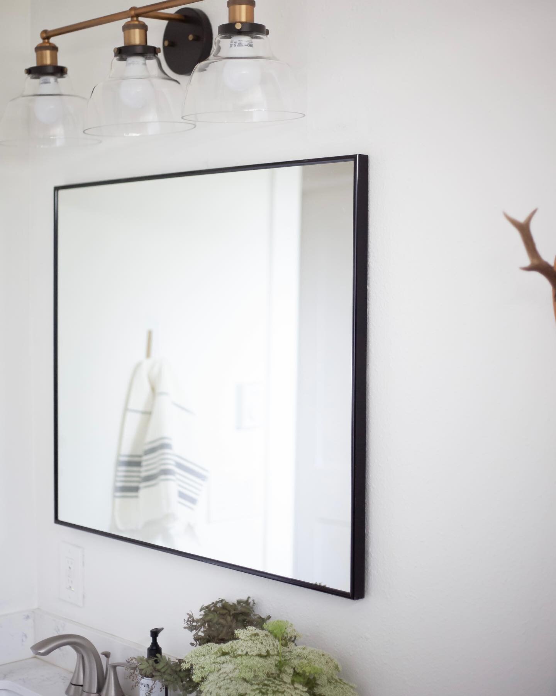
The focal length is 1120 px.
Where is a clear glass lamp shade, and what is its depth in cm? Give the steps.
Pixel: (243, 84)
Endpoints: (188, 86), (297, 83)
Size in the image = √((297 - 188)² + (86 - 83)²) = 109 px
True size ≈ 14.9 cm
Distance from the camera = focal length · true size / size in the image = 1120 · 14.9 / 109 = 153.1 cm
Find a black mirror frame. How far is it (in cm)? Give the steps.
Pixel: (356, 374)
Endpoints: (265, 165), (300, 586)
Size in the image = √((300 - 265)² + (586 - 165)²) = 422 px
True size ≈ 62.0 cm
Distance from the camera = focal length · true size / size in the image = 1120 · 62.0 / 422 = 164.5 cm
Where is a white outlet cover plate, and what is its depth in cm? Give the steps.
Pixel: (71, 574)
Endpoints: (69, 543), (72, 603)
Size in the image = √((72 - 69)² + (603 - 543)²) = 60 px
True size ≈ 11.2 cm
Distance from the camera = focal length · true size / size in the image = 1120 · 11.2 / 60 = 209.1 cm
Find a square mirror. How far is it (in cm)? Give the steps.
Pixel: (218, 367)
Endpoints: (194, 173), (239, 569)
Size in the image = √((239 - 194)² + (569 - 173)²) = 399 px
True size ≈ 64.7 cm
Distance from the camera = focal length · true size / size in the image = 1120 · 64.7 / 399 = 181.6 cm
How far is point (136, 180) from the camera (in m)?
1.933
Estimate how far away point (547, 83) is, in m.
1.474
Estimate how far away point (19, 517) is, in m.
2.151
